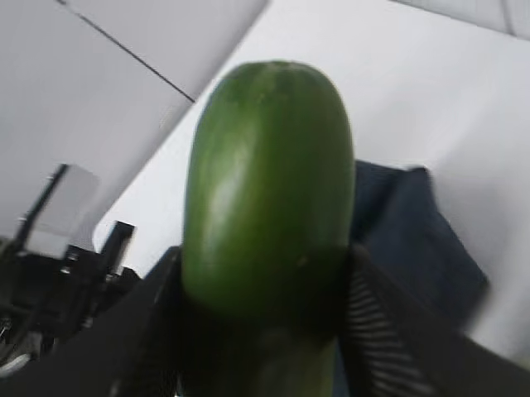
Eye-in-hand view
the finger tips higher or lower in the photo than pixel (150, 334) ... higher
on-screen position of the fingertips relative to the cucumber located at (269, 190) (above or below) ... below
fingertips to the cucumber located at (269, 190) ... 0.046 meters
